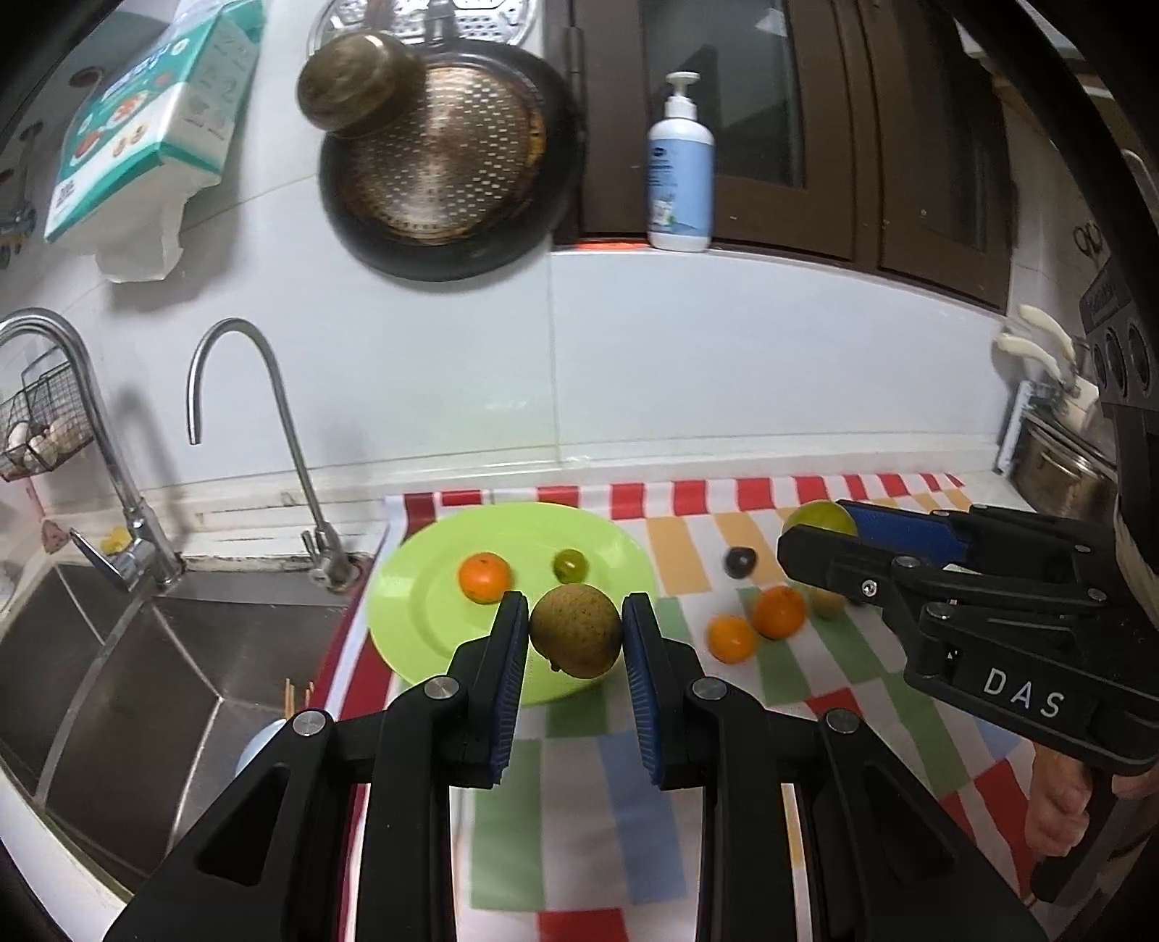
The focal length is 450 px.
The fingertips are 14.9 cm off the countertop.
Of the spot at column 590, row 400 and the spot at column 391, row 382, the spot at column 590, row 400 is lower.
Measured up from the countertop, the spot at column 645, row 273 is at 22.4 cm.
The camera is 24.6 cm above the countertop.
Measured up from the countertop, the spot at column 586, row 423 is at 8.2 cm.
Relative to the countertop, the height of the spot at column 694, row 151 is 34.5 cm.
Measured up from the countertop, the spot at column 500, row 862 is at 0.0 cm.
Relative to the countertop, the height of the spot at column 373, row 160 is 34.2 cm.
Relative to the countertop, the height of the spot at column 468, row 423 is 9.1 cm.
